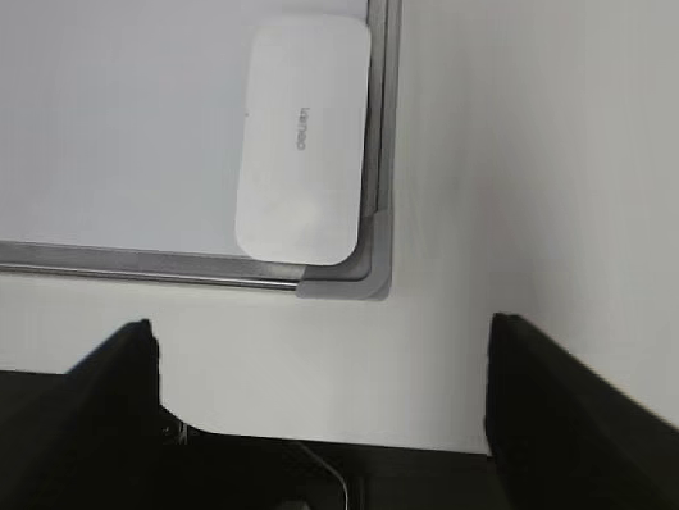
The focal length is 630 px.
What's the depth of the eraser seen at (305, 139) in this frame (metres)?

approx. 0.307 m

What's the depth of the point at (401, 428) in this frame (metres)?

approx. 0.316 m

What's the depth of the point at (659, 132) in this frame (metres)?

approx. 0.326 m

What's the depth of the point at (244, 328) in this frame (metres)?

approx. 0.332 m

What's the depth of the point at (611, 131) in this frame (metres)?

approx. 0.328 m

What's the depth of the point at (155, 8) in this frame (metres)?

approx. 0.362 m

